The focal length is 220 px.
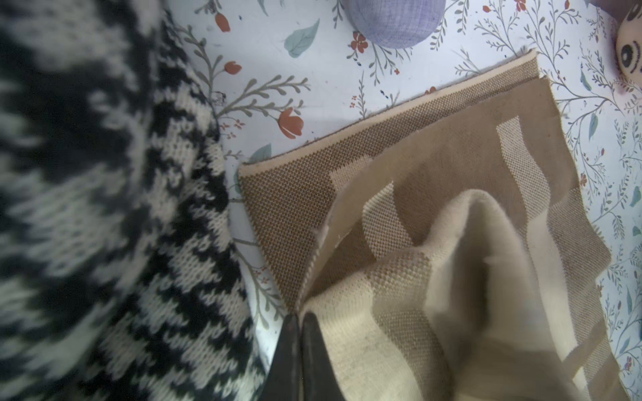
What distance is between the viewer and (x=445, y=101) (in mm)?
162

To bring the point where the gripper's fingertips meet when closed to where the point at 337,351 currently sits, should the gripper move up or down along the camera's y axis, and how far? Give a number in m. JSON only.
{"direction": "down", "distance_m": 0.020}

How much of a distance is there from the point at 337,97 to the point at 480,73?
12.8 cm

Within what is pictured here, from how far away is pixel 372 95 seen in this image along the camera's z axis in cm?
14.8

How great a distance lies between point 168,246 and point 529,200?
24.3 centimetres

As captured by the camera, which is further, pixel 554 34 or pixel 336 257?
pixel 554 34

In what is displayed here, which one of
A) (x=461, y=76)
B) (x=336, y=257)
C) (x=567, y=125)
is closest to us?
(x=336, y=257)

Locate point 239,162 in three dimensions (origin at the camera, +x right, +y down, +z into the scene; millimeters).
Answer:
(-37, -19, 123)

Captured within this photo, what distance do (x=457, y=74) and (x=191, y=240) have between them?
209mm

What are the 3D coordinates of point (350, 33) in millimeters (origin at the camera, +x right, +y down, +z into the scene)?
(29, -101, 146)

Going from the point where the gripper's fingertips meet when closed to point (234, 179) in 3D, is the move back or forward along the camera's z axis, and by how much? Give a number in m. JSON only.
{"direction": "forward", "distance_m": 0.027}

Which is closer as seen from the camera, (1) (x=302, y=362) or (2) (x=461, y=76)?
(1) (x=302, y=362)

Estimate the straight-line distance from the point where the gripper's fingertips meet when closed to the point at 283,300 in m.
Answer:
0.033

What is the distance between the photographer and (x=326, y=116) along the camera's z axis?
0.138m

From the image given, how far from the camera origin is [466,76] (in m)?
0.173

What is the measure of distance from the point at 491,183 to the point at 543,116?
86 millimetres

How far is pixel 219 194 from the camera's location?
0.110 meters

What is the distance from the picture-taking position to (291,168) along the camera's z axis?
130 millimetres

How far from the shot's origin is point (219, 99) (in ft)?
0.397

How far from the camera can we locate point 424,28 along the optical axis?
136 millimetres

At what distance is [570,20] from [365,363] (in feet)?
1.105

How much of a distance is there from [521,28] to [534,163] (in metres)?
0.112

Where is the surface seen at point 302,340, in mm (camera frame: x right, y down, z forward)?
(-2, 49, 82)

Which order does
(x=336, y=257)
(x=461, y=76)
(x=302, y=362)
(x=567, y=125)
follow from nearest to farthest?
(x=302, y=362), (x=336, y=257), (x=461, y=76), (x=567, y=125)

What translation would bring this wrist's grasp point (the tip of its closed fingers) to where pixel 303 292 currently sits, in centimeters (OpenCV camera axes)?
(-0.2, -0.4, 2.3)

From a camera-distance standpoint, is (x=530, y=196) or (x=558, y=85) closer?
(x=530, y=196)

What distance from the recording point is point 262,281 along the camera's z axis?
125mm
